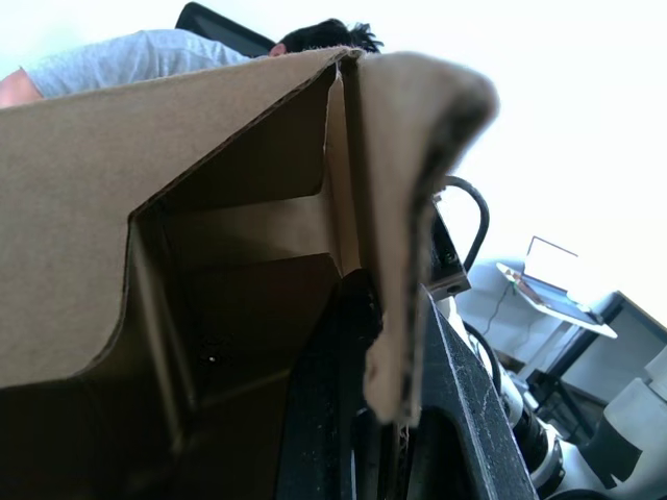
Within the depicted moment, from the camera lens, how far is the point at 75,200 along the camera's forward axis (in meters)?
0.057

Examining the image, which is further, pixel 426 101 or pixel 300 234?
pixel 300 234

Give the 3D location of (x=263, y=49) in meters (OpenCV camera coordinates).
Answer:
(-0.150, -0.442, 0.907)

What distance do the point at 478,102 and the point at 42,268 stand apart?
0.067 metres

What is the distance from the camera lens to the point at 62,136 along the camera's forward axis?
61 millimetres

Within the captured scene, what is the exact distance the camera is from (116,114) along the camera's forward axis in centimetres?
6.1

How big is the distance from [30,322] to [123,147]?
27mm

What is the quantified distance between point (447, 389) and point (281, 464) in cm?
2.7

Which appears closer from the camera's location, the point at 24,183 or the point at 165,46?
the point at 24,183

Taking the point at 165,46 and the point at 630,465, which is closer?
the point at 630,465

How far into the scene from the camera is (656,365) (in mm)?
289

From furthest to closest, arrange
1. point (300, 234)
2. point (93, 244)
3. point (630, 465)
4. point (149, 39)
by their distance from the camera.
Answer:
1. point (149, 39)
2. point (630, 465)
3. point (300, 234)
4. point (93, 244)

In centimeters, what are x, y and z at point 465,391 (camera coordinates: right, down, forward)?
(2.2, 2.3, 6.7)

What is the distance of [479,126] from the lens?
0.066m

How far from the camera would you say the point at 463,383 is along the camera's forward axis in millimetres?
68

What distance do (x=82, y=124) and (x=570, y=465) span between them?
0.374 meters

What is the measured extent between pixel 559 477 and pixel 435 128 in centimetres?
33.4

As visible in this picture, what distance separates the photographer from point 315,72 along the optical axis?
0.062m

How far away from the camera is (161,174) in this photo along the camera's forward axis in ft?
0.185

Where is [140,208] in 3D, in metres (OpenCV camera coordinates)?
(-0.026, -0.006, 0.057)

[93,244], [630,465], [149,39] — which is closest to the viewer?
[93,244]

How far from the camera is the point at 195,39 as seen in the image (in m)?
0.859
